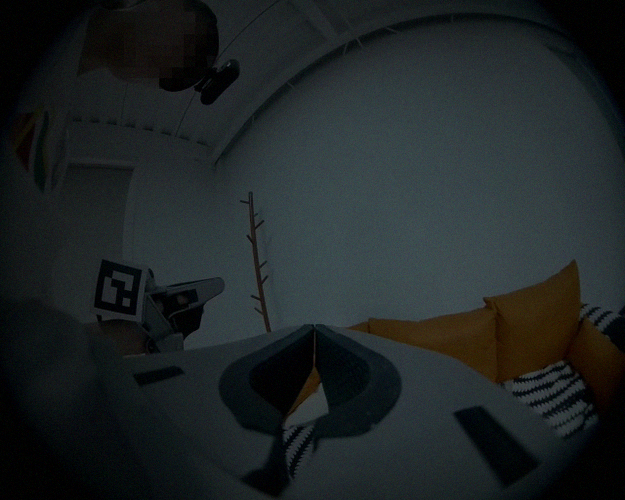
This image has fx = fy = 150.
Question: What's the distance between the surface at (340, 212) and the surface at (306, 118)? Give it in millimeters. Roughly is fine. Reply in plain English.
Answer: ~804 millimetres

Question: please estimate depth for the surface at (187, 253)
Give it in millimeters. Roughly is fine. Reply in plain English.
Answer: 1211 millimetres.

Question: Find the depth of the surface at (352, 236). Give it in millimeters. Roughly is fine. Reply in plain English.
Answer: Depth: 761 millimetres.

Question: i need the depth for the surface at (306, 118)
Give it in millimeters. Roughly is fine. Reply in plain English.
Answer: About 885 millimetres.

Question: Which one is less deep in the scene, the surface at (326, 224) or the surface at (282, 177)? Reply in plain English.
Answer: Should be the surface at (326, 224).

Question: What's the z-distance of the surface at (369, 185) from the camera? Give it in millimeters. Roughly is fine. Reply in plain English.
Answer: 694 millimetres or so.

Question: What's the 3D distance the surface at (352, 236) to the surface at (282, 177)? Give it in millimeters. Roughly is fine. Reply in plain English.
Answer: approx 690 millimetres

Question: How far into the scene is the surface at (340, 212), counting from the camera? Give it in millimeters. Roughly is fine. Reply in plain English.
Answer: 792 millimetres.

